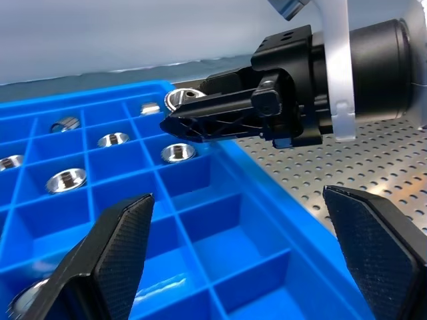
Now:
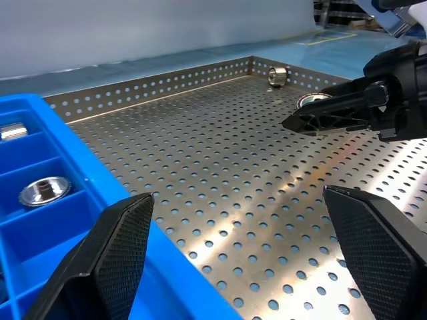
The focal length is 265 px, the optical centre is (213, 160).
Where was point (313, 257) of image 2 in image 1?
hidden
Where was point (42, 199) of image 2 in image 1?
[175, 157]
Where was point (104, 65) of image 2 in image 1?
[206, 61]
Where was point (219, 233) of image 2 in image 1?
[311, 208]
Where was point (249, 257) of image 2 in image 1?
hidden
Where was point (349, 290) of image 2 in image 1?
out of view
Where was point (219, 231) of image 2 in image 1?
[311, 207]
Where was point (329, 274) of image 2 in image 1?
hidden
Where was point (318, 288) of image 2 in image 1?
hidden
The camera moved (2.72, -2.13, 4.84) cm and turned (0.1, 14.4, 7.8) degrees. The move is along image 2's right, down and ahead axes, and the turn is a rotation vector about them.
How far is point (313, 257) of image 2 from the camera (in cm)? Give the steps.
In image 1: hidden, so can't triangulate
Estimated depth ≈ 19.3 cm
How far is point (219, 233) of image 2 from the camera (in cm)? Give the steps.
In image 1: (311, 208)
Lens distortion: small
Without the rotation = (311, 208) rotated by (-0.1, -14.4, -7.8) degrees = (246, 197)
Parallax in y = 197 − 233 = -36 px
Pixels from centre = 197 − 160 = 37 px
Depth = (focal length × move down − pixels from centre × move ahead) / parallax = (265 × (-2.13) − 37 × 4.84) / (-36) = (-564.45 − 179.08) / (-36) = -743.53 / (-36) = 20.7 cm
